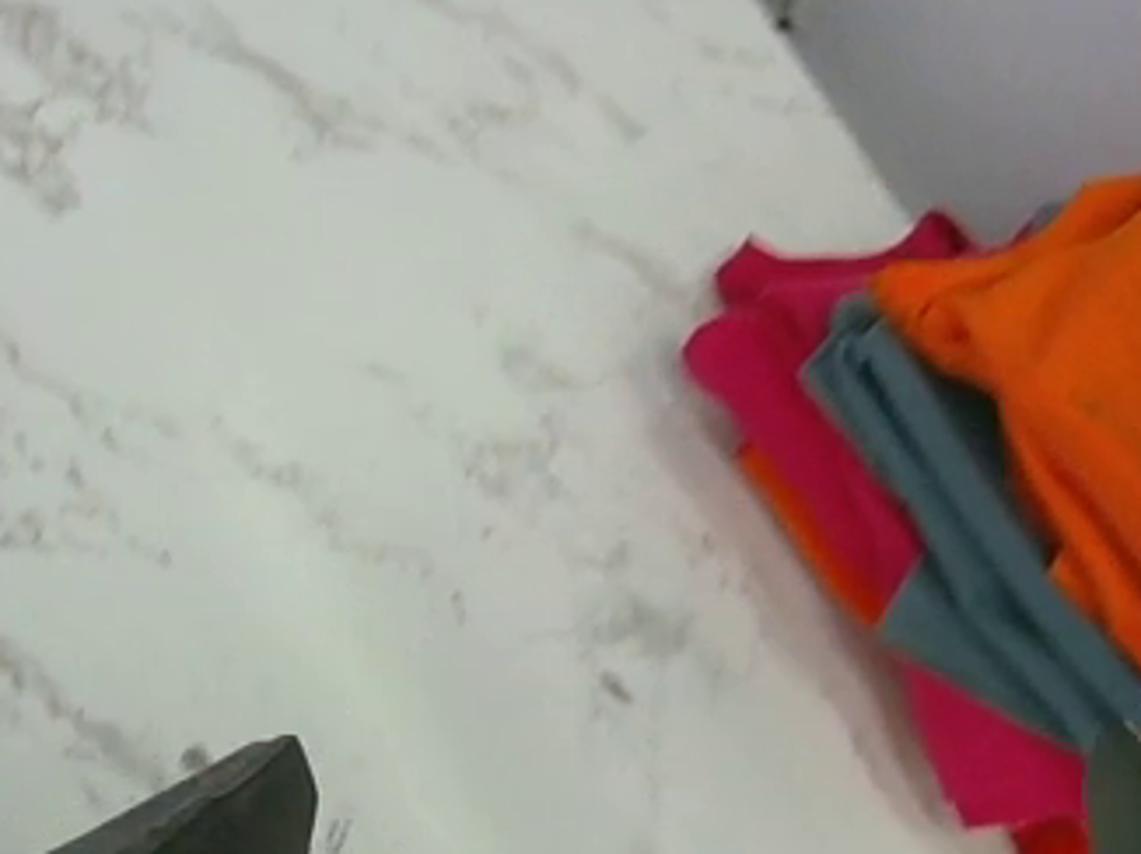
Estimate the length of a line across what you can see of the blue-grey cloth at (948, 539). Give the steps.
Actual span ~ 14.6 cm
Edges: (826, 343), (1076, 745)
Apparent span = sqrt((1076 - 826)**2 + (745 - 343)**2) = 473 px
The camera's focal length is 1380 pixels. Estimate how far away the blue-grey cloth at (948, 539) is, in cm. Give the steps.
Distance from the camera = focal length * actual span / apparent span = 1380 * 14.6 / 473 = 42.6 cm
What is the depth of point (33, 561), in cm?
36.2
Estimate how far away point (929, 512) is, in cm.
42.5
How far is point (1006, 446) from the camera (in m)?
0.416
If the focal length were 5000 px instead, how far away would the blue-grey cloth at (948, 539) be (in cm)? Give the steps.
Distance from the camera = focal length * actual span / apparent span = 5000 * 14.6 / 473 = 154.3 cm
